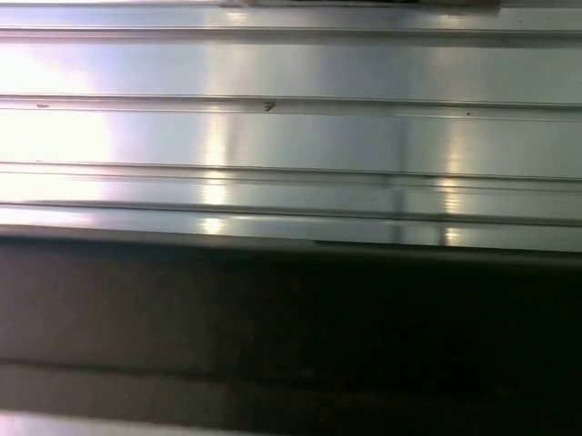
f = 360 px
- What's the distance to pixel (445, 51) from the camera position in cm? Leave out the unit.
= 19.8
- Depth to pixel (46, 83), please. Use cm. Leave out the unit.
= 20.9
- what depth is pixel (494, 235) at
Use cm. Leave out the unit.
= 20.0
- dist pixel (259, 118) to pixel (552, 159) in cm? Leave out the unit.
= 16.5
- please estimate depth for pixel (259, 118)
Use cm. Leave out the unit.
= 20.7
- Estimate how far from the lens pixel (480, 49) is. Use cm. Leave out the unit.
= 19.7
